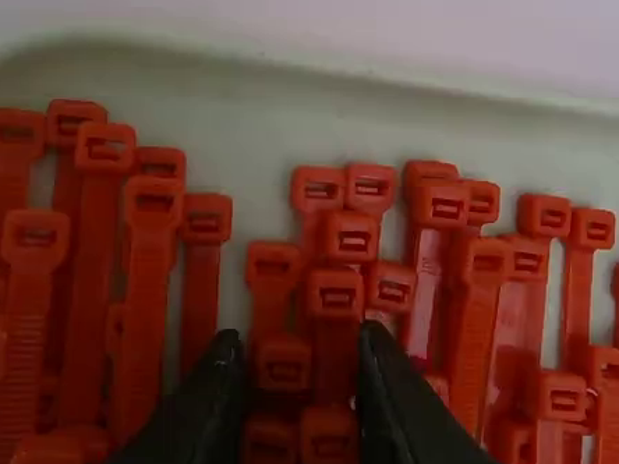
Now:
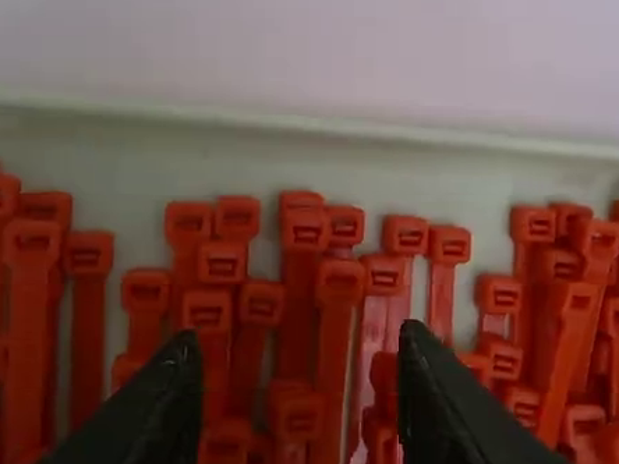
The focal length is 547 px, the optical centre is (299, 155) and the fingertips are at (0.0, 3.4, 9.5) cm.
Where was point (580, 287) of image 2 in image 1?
out of view
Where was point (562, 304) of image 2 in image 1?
out of view
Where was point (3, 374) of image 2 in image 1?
[115, 351]
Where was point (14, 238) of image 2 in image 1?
[135, 197]
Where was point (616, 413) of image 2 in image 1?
out of view
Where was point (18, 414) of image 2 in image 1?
[132, 398]
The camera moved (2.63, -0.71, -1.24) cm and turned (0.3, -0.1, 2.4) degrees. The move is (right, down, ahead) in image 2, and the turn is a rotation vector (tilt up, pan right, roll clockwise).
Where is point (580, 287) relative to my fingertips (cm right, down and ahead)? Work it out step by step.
Match in image 1: out of view, so can't triangulate
Depth ≈ 11.6 cm
Right of the camera = (x − centre x) × depth ÷ focal length = (580 − 299) × 11.6 ÷ 547 = 6.0 cm
Down from the camera = (y − centre y) × depth ÷ focal length = (287 − 155) × 11.6 ÷ 547 = 2.8 cm
Offset = (right, down, depth) − fingertips = (6.0, 2.8, 11.6) − (0.0, 3.4, 9.5) = (6.0, -0.6, 2.1) cm
Between the fingers? no
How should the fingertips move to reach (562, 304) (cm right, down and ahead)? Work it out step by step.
Match in image 1: out of view, so can't triangulate
Depth ≈ 11.6 cm
Right of the camera = (x − centre x) × depth ÷ focal length = (562 − 299) × 11.6 ÷ 547 = 5.6 cm
Down from the camera = (y − centre y) × depth ÷ focal length = (304 − 155) × 11.6 ÷ 547 = 3.2 cm
Offset = (right, down, depth) − fingertips = (5.6, 3.2, 11.6) − (0.0, 3.4, 9.5) = (5.6, -0.2, 2.1) cm
Between the fingers? no
